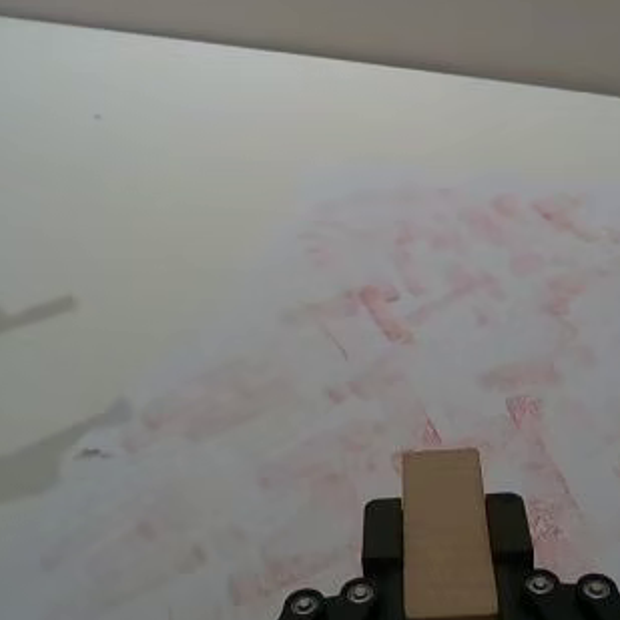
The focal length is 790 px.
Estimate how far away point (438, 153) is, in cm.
40.5
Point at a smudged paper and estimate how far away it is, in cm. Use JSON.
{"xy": [446, 320], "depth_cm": 28.9}
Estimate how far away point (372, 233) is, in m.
0.341
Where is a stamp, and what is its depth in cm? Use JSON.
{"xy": [446, 564], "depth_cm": 14.9}
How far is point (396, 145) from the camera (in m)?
0.414
